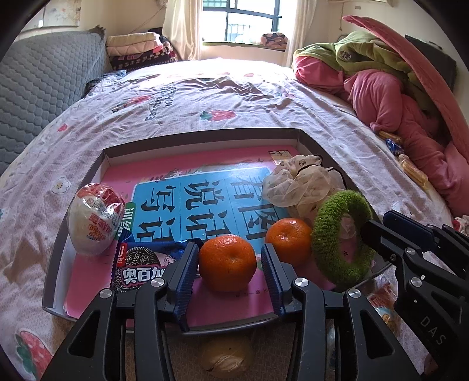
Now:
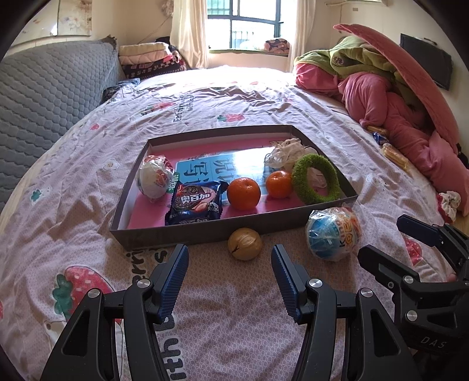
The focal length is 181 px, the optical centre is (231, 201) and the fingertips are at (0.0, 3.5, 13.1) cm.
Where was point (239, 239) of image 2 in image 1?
[216, 362]
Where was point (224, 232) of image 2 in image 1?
[194, 337]
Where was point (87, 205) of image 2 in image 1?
[32, 244]
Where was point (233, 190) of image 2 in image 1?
[208, 263]
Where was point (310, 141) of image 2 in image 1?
[329, 156]
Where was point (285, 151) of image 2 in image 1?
[301, 181]
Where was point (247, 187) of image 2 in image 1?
[232, 261]
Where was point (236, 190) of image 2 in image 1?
[213, 264]
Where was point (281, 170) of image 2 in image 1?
[293, 218]
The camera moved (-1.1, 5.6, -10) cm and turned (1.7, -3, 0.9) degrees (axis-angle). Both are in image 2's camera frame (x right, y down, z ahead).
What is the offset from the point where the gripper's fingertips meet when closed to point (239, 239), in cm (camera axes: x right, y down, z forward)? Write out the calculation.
In image 1: (216, 362)
Lens distortion: too large to triangulate
Estimated depth ≈ 16.9 cm
Right of the camera = (x - centre x) × depth / focal length = (239 - 231) × 16.9 / 181 = 0.7 cm
Down from the camera = (y - centre y) × depth / focal length = (239 - 201) × 16.9 / 181 = 3.5 cm
Offset = (right, down, depth) - fingertips = (0.7, 3.5, 16.9) - (0.0, 3.5, 13.1) = (0.7, 0.0, 3.8) cm
Would closing now pinch that exact spot? no
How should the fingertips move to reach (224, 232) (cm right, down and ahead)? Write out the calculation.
In image 1: (194, 337)
Lens distortion: too large to triangulate
Estimated depth ≈ 18.6 cm
Right of the camera = (x - centre x) × depth / focal length = (224 - 231) × 18.6 / 181 = -0.7 cm
Down from the camera = (y - centre y) × depth / focal length = (232 - 201) × 18.6 / 181 = 3.2 cm
Offset = (right, down, depth) - fingertips = (-0.7, 3.2, 18.6) - (0.0, 3.5, 13.1) = (-0.7, -0.3, 5.5) cm
Would closing now pinch that exact spot? no
